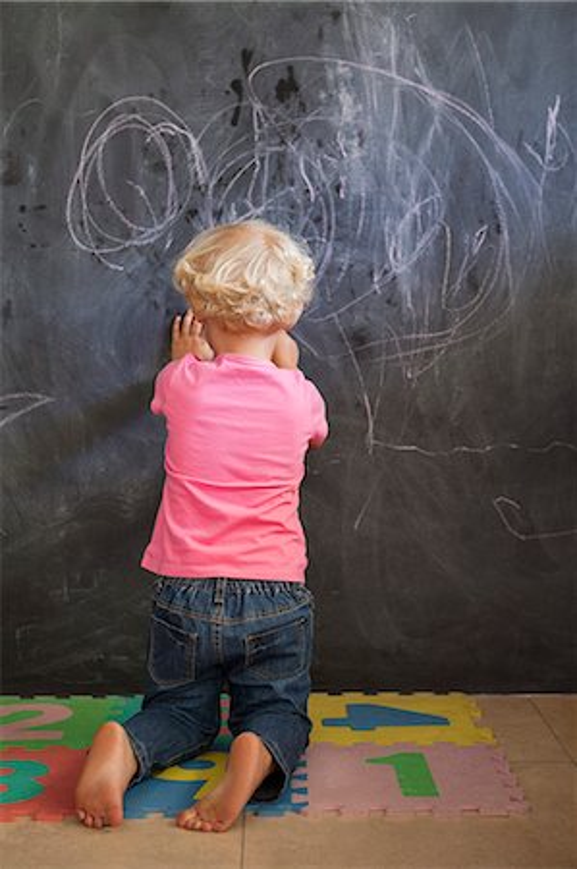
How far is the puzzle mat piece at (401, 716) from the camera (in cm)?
218.8
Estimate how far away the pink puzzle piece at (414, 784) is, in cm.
191.0
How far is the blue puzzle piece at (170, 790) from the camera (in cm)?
183.7
